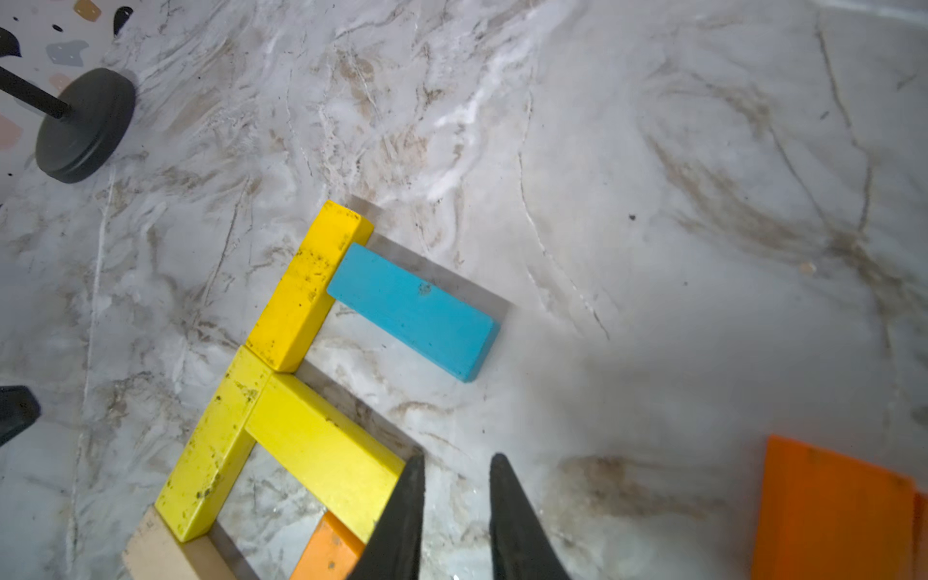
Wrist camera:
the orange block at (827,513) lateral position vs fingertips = 11 cm to the right
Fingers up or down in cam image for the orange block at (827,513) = Down
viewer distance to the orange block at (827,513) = 10 cm
